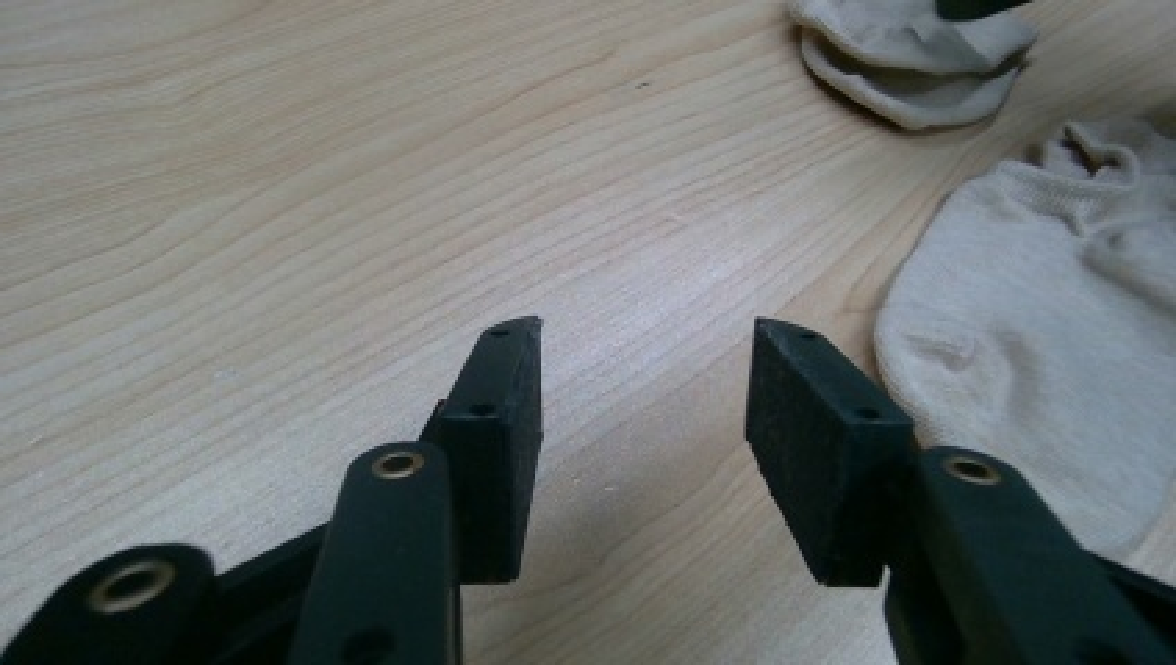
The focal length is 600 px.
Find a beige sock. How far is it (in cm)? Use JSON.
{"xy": [924, 67], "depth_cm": 21.2}
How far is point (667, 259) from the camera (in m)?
0.173
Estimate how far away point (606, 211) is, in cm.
18.1
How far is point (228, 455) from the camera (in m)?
0.133
